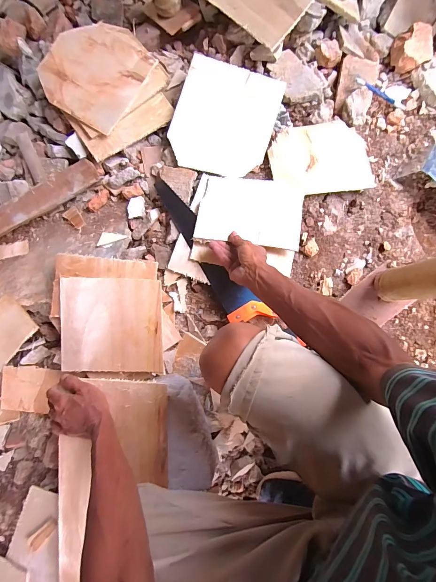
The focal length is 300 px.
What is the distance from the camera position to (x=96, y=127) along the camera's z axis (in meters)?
0.658

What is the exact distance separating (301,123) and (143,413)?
0.704 metres

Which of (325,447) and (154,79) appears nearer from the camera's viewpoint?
(325,447)

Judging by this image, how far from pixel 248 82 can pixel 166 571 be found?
885 millimetres

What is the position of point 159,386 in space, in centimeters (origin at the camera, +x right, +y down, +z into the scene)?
(-10.7, 17.3, 53.4)

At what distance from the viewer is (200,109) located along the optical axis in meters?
0.660

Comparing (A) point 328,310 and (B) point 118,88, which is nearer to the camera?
(A) point 328,310

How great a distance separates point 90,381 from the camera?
0.556 meters

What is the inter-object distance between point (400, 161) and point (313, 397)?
0.645 metres

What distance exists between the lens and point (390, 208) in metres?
0.663

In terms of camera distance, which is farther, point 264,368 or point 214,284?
point 214,284

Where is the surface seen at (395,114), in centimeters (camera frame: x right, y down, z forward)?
(42.2, -41.8, 70.1)

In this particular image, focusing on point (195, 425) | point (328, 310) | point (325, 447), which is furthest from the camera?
point (195, 425)

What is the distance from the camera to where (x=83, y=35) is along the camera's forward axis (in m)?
0.662

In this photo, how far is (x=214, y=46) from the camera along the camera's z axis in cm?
71.7

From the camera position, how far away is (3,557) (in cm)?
59.7

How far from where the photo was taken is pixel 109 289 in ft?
1.971

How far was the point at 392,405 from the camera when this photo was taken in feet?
0.910

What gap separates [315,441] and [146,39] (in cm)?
96.6

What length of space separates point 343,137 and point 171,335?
0.574m

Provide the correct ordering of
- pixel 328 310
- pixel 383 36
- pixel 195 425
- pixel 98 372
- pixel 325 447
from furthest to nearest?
pixel 383 36 > pixel 98 372 > pixel 195 425 > pixel 328 310 > pixel 325 447

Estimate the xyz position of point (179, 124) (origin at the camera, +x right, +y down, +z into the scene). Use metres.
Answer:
(-0.085, -0.368, 0.654)

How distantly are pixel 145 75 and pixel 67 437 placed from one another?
0.775 m
